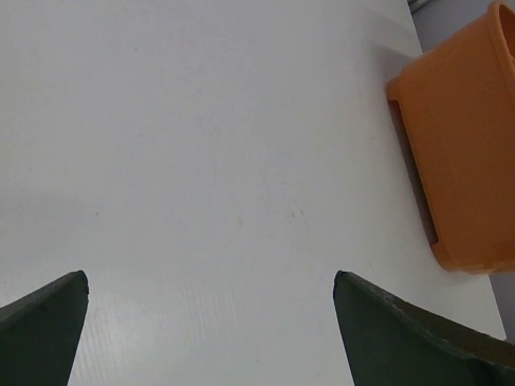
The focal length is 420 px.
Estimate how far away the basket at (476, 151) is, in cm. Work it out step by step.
Physical span ~ 34.4 cm
Edges: (467, 25), (467, 271)
Span in the image = 271 - 25 = 246 px
Distance from the camera = focal length * physical span / span in the image = 420 * 34.4 / 246 = 58.7 cm
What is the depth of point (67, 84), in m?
0.314
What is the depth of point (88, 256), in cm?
29.3
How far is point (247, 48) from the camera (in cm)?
46.2
